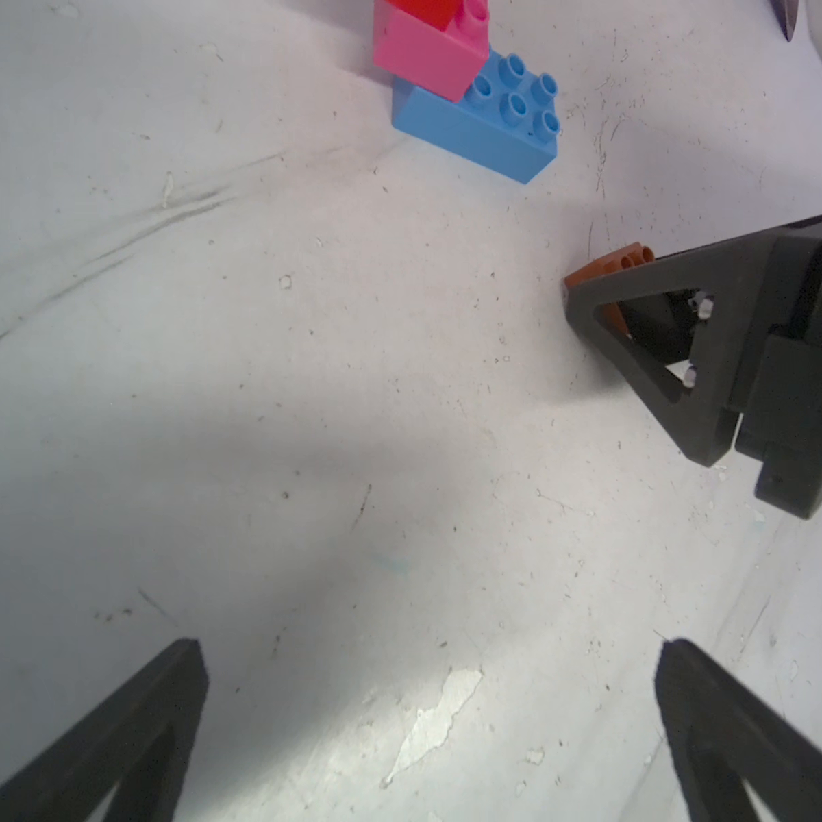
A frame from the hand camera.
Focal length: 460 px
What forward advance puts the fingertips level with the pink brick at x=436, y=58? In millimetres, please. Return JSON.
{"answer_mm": 109}
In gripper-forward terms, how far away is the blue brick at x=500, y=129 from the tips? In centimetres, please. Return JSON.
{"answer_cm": 13.1}
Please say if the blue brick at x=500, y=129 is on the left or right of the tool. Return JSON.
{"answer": "right"}
